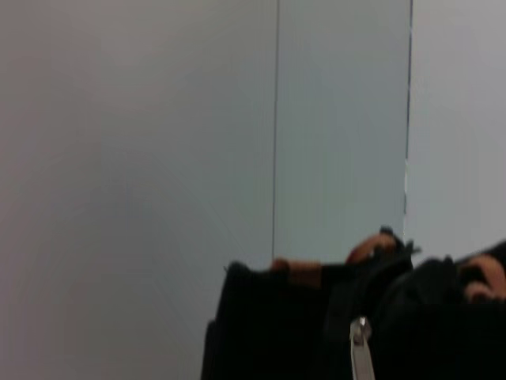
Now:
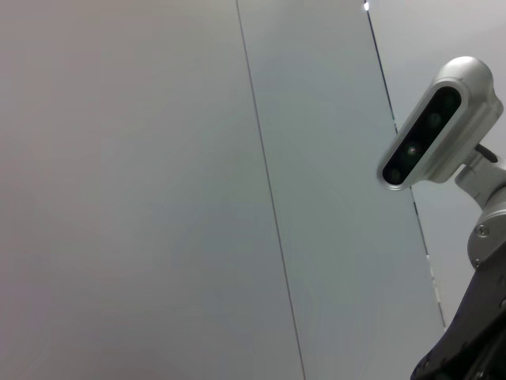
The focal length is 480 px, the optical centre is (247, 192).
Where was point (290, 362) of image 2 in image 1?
[272, 251]
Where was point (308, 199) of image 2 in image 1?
[319, 112]
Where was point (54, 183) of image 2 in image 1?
[97, 40]
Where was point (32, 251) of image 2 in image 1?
[72, 98]
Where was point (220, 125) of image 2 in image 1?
[254, 21]
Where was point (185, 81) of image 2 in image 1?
out of view
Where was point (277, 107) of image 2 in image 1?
[309, 15]
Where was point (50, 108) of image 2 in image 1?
out of view
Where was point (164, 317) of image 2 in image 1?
[174, 185]
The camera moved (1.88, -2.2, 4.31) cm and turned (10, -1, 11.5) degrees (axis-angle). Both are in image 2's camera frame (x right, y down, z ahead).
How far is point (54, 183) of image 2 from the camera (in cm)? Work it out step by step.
Same point in image 1: (97, 40)
Lens distortion: small
With the camera's turn undone = (97, 40) rotated by (-10, 1, -11.5) degrees = (93, 159)
Parallax in x = 93 - 54 = 39 px
Pixels from centre = 93 - 247 = -154 px
Depth = (focal length * move right - pixels from centre * move ahead) / parallax = (480 * 1.88 - (-154) * 4.31) / 39 = (902.4 - (-663.74)) / 39 = 1566.14 / 39 = 40.2 cm
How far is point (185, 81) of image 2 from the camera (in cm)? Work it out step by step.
Same point in image 1: out of view, so can't triangulate
Depth: about 54.9 cm
